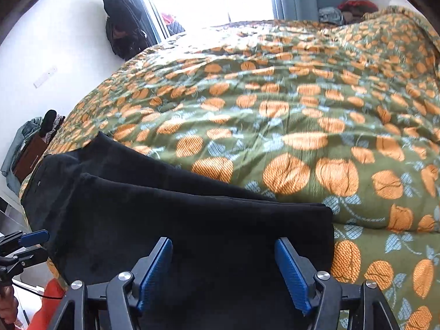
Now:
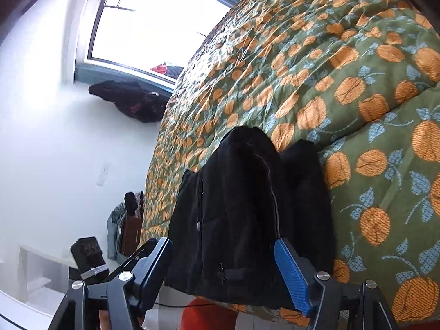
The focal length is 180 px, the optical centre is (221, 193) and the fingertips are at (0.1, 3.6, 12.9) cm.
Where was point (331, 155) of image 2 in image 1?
[343, 240]
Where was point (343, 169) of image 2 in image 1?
[352, 266]
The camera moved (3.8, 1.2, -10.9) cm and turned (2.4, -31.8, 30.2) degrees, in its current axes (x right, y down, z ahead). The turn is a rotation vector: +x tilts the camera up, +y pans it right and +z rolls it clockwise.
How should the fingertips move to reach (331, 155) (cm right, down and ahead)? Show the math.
In image 1: (343, 240)
Lens distortion: too large to triangulate
Estimated depth: about 15.3 cm
Right of the camera: about 11.0 cm
Down from the camera: about -3.8 cm
Offset = (right, down, depth) - fingertips = (11.0, -3.8, 15.3) - (0.1, 3.6, 12.9) = (10.9, -7.4, 2.4) cm
Would closing now pinch that exact spot? no
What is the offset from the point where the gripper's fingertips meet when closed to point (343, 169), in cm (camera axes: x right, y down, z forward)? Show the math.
In image 1: (352, 266)
Lens distortion: too large to triangulate
Estimated depth: about 13.6 cm
Right of the camera: about 11.2 cm
Down from the camera: about -2.2 cm
Offset = (right, down, depth) - fingertips = (11.2, -2.2, 13.6) - (0.1, 3.6, 12.9) = (11.1, -5.8, 0.7) cm
Would closing now pinch that exact spot? no
